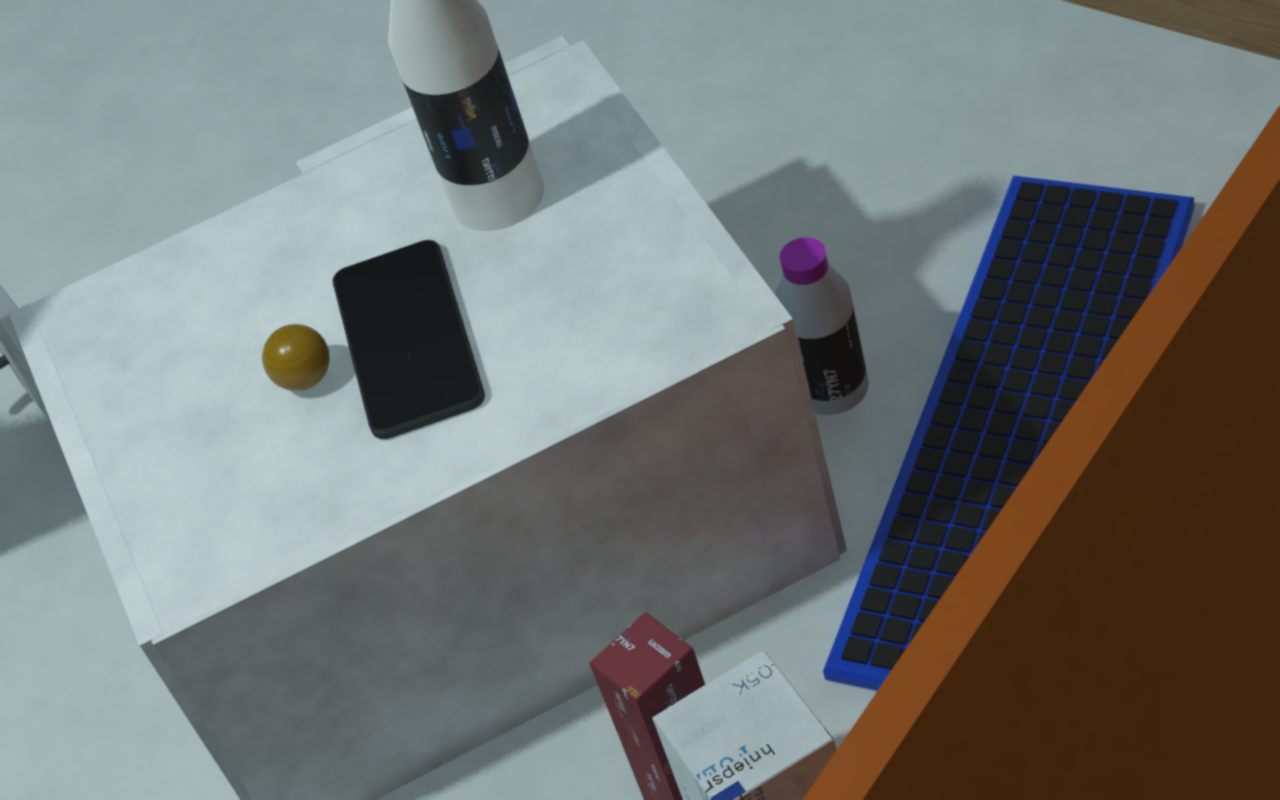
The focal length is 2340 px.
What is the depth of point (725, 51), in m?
1.847
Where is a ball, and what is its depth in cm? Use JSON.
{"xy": [295, 357], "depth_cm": 135.7}
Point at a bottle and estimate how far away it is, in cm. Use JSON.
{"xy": [823, 326], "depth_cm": 151.9}
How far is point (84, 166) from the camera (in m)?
1.919
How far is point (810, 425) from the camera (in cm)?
141.1
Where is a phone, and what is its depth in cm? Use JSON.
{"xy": [407, 340], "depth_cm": 138.3}
